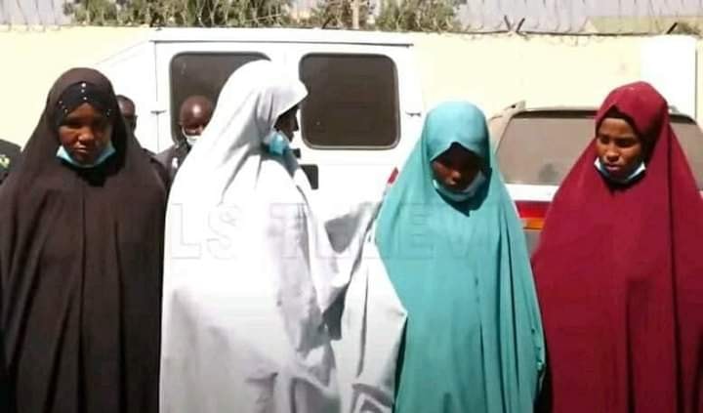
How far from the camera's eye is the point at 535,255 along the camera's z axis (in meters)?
4.35

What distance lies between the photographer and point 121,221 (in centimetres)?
424

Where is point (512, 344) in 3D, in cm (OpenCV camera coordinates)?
(47, 40, 421)

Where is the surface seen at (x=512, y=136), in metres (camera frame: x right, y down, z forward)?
(0.91, -0.40, 8.17)

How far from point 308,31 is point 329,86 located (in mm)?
342

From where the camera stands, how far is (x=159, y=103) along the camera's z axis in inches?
319

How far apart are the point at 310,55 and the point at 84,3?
7914 mm

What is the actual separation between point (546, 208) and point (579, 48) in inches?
233

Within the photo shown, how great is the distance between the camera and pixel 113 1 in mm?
16500

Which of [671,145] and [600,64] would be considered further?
[600,64]

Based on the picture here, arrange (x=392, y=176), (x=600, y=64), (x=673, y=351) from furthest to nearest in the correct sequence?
1. (x=600, y=64)
2. (x=392, y=176)
3. (x=673, y=351)

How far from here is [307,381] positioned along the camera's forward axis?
4168 mm

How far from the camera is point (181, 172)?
13.9ft

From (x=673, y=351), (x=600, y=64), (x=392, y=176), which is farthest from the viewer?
(x=600, y=64)

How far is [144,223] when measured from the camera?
4.26m

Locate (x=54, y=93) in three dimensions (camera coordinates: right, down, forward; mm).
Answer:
(-879, -335, 4254)

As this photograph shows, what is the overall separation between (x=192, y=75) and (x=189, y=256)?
4120 mm

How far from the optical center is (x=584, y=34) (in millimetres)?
12977

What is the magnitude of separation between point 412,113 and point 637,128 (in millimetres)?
4326

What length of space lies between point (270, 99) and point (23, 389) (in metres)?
1.11

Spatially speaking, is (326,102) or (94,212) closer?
(94,212)

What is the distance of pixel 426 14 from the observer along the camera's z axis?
13.7 m

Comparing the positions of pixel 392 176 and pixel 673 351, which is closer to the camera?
pixel 673 351
